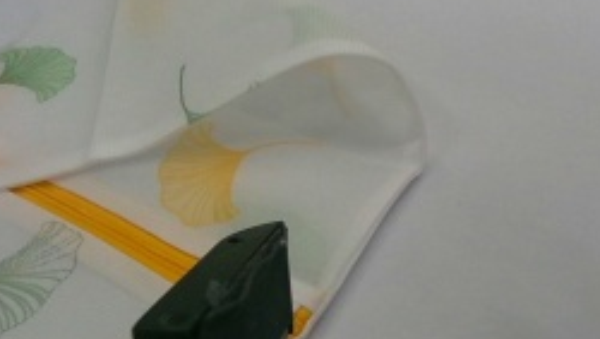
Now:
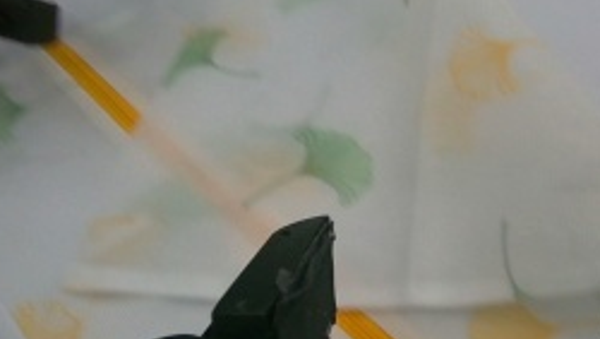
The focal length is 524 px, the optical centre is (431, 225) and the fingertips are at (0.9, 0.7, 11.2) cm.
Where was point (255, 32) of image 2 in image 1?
out of view
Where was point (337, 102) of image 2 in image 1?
[45, 24]
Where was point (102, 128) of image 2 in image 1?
out of view
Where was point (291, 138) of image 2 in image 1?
out of view
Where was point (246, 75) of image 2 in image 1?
out of view
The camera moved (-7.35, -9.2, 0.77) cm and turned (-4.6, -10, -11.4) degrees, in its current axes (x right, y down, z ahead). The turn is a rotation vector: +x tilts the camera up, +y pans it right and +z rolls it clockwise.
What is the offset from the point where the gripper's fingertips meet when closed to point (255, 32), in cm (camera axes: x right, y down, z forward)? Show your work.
In image 1: out of view, so can't triangulate
Estimated depth ~ 31.7 cm
Right of the camera = (x - centre x) * depth / focal length = (255 - 431) * 31.7 / 524 = -10.6 cm
Down from the camera = (y - centre y) * depth / focal length = (32 - 225) * 31.7 / 524 = -11.7 cm
Offset = (right, down, depth) - fingertips = (-10.6, -11.7, 31.7) - (0.9, 0.7, 11.2) = (-11.5, -12.4, 20.5) cm
If I closed now, would that point be between the fingertips? no
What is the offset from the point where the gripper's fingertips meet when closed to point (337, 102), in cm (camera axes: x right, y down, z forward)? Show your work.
In image 1: (45, 24)
Lens distortion: small
Without the rotation = (45, 24) rotated by (4.6, 10, 11.4) degrees = (206, -63)
Parallax in y = -63 - 102 = -165 px
Pixels from centre = -63 - 225 = -288 px
Depth = (focal length * move down - pixels from centre * move ahead) / parallax = (524 * (-9.2) - (-288) * 0.77) / (-165) = (-4820.8 - (-221.76)) / (-165) = -4599.04 / (-165) = 27.9 cm
Right of the camera = (x - centre x) * depth / focal length = (337 - 431) * 27.9 / 524 = -5.0 cm
Down from the camera = (y - centre y) * depth / focal length = (102 - 225) * 27.9 / 524 = -6.5 cm
Offset = (right, down, depth) - fingertips = (-5.0, -6.5, 27.9) - (0.9, 0.7, 11.2) = (-5.9, -7.2, 16.7) cm
If I closed now, would that point be between the fingertips? no
